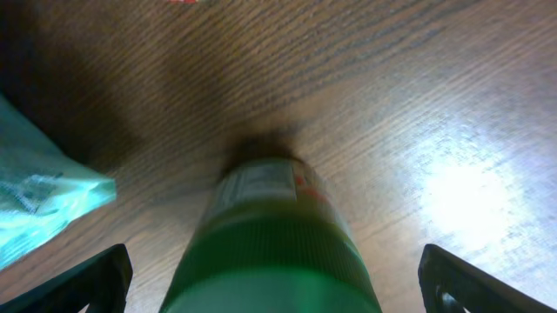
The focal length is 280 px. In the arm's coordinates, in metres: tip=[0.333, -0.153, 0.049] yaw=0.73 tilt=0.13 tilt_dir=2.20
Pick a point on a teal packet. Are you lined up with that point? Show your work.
Teal packet: at (53, 190)
Where the gripper would land: (274, 189)
Gap right in the image ≈ -0.094 m
Gap up in the image ≈ 0.010 m
Image right, in the arm's axes = (cos(yaw), sin(yaw)) = (cos(0.73), sin(0.73)) = (0.745, 0.667)
Image up, in the arm's axes = (-sin(yaw), cos(yaw)) = (-0.667, 0.745)
Move = gap right * image right + gap up * image up = -0.094 * (0.745, 0.667) + 0.010 * (-0.667, 0.745) = (-0.077, -0.055) m
Goal = tip + move = (0.333, -0.153) + (-0.077, -0.055) = (0.256, -0.208) m
Distance to move = sqrt((-0.077)^2 + (-0.055)^2) = 0.095 m
Lined up (within 0.02 m)? 0.095 >= 0.02, so no
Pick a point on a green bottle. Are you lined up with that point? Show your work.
Green bottle: at (271, 261)
Where the gripper would land: (274, 189)
Gap right in the image ≈ 0.000 m
Gap up in the image ≈ 0.018 m (measured in the arm's xy plane; from this camera angle, the point appears below the landing spot)
Image right, in the arm's axes = (cos(yaw), sin(yaw)) = (cos(0.73), sin(0.73)) = (0.745, 0.667)
Image up, in the arm's axes = (-sin(yaw), cos(yaw)) = (-0.667, 0.745)
Move = gap right * image right + gap up * image up = 0.000 * (0.745, 0.667) + 0.018 * (-0.667, 0.745) = (-0.012, 0.013) m
Goal = tip + move = (0.333, -0.153) + (-0.012, 0.013) = (0.321, -0.140) m
Distance to move = sqrt((-0.012)^2 + 0.013^2) = 0.018 m
Lined up (within 0.02 m)? 0.018 < 0.02, so yes
